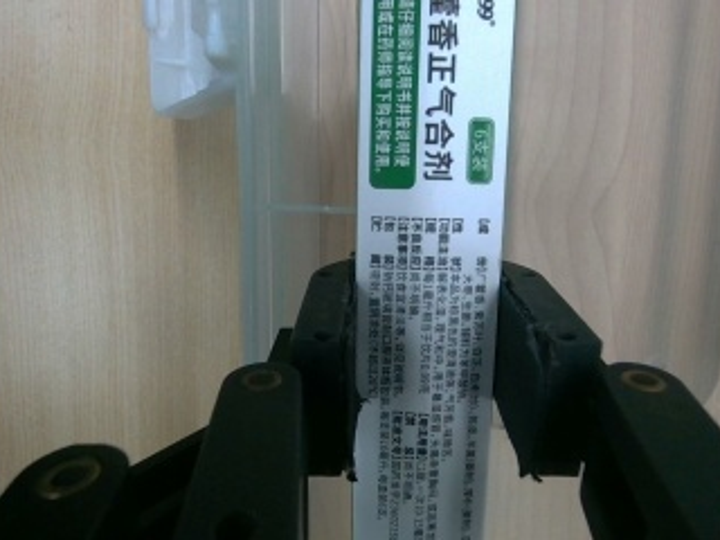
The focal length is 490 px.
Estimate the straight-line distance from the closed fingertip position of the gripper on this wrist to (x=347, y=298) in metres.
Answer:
0.029

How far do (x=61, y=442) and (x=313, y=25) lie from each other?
201mm

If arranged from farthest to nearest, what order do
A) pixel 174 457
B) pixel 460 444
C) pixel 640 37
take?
pixel 640 37 → pixel 460 444 → pixel 174 457

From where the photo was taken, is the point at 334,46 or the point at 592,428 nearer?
the point at 592,428

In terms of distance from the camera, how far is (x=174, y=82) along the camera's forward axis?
0.131m

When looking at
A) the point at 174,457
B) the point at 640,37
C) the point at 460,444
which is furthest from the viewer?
the point at 640,37

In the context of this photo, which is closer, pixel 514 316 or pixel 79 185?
pixel 514 316

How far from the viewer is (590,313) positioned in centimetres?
20.2

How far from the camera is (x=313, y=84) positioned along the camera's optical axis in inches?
7.59

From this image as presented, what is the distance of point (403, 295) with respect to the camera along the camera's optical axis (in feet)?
0.301

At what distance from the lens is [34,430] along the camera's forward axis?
211mm

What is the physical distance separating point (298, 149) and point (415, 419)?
132mm

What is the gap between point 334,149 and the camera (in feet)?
0.642

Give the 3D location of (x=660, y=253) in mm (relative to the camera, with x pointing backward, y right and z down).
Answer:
(-199, 126, -7)

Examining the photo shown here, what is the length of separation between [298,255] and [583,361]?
0.143 metres

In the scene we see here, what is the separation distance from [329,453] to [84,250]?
16.8 cm

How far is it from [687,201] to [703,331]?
0.187ft

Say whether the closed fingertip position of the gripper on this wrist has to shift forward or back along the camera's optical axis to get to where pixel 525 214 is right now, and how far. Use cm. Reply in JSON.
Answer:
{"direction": "forward", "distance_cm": 8.6}

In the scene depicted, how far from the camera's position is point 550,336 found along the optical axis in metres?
0.073

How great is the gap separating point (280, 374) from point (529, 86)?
0.554 ft

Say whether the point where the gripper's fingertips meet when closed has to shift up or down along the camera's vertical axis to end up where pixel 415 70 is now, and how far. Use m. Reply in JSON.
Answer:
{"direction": "up", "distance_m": 0.042}

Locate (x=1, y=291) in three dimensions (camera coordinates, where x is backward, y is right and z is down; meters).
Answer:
(-0.204, -0.146, 0.009)

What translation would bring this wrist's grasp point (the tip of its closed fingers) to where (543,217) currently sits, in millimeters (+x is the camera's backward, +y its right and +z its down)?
(-86, 62, -28)

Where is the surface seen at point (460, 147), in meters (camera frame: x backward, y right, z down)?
(-0.088, 0.018, -0.022)

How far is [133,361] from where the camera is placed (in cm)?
20.7

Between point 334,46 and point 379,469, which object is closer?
point 379,469

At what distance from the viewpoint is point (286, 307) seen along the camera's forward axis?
0.658ft
